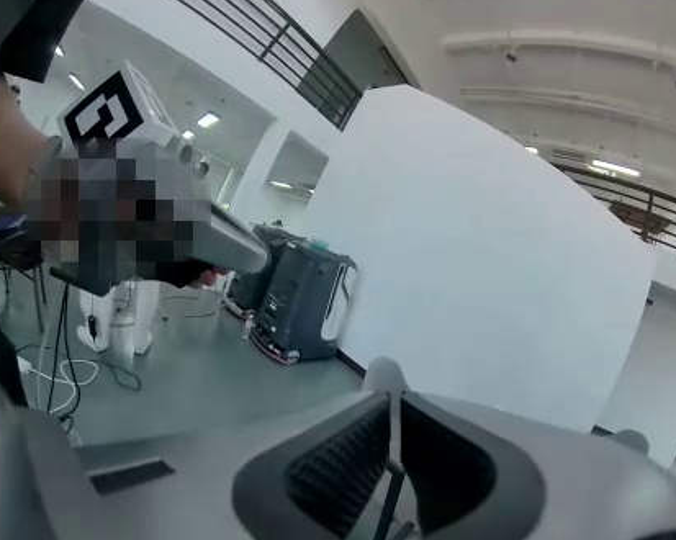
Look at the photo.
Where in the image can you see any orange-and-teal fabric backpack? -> not in the image
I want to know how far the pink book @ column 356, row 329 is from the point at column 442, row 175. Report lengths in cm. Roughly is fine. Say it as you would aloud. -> no pink book in this image
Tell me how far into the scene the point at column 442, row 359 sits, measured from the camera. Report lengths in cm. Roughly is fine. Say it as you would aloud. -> one hundred eighty-two centimetres
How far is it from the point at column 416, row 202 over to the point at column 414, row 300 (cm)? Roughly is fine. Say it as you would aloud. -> ninety-eight centimetres
